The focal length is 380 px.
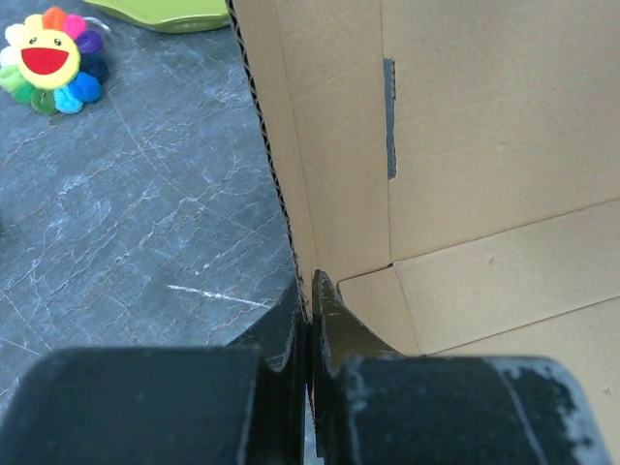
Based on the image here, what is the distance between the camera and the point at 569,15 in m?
0.170

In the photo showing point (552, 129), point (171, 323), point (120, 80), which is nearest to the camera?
point (552, 129)

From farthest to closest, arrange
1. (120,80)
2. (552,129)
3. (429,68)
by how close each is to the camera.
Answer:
(120,80) → (552,129) → (429,68)

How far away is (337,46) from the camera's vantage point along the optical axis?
0.157 meters

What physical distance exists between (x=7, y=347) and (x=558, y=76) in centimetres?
34.2

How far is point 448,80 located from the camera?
176 mm

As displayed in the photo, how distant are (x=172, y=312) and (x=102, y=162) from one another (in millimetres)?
112

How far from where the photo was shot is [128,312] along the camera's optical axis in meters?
0.232

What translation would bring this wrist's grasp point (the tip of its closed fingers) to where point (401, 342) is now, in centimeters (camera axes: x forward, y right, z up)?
(6.3, 5.0, -4.2)

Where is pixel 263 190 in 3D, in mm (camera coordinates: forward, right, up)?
(249, -34, 28)

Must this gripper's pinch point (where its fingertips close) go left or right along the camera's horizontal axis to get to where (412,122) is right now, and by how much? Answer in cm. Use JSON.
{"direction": "right", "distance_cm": 4.8}

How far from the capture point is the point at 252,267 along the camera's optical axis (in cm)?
23.9

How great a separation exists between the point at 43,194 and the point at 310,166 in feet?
0.620

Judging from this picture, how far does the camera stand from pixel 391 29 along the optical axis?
0.526 feet

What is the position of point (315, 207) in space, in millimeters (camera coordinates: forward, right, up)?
(190, 0, 13)

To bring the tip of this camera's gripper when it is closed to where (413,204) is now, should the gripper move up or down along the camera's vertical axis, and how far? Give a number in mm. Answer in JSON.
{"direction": "up", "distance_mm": 34}

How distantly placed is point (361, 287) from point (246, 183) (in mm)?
101

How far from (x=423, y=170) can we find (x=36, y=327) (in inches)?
9.72

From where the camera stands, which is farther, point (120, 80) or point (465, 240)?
point (120, 80)

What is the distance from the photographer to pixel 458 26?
16.6 cm

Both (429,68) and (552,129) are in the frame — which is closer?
(429,68)

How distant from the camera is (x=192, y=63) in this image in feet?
0.876

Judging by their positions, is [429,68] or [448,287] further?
[448,287]

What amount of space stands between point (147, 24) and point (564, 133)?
10.43 inches

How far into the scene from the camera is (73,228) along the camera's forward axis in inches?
9.54

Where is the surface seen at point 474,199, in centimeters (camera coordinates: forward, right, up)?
(21.1, 8.8, 1.9)

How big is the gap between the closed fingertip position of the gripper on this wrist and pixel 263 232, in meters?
0.101
